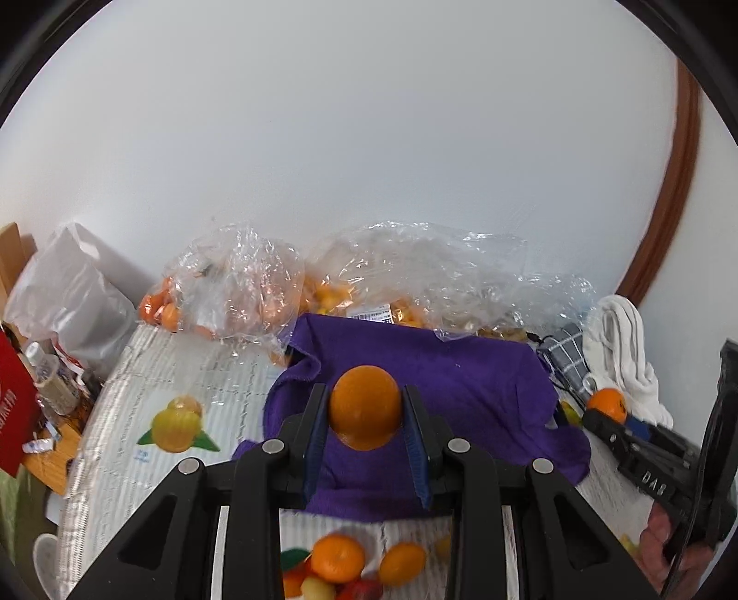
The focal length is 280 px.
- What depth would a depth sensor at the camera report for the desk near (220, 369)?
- About 28 cm
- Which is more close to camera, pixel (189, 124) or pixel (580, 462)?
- Pixel (580, 462)
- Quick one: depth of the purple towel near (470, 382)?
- About 33 cm
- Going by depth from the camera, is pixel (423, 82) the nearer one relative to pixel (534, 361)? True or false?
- True
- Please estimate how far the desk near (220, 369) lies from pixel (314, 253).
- About 20 cm
